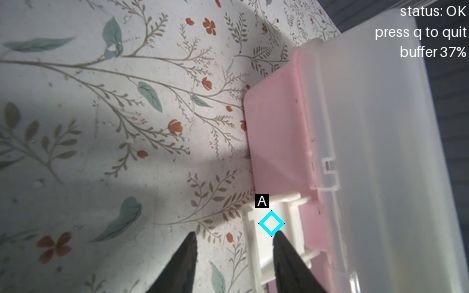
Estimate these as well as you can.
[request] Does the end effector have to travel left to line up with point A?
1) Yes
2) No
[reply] 2
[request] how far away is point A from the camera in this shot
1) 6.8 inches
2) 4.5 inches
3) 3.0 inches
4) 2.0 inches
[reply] 2
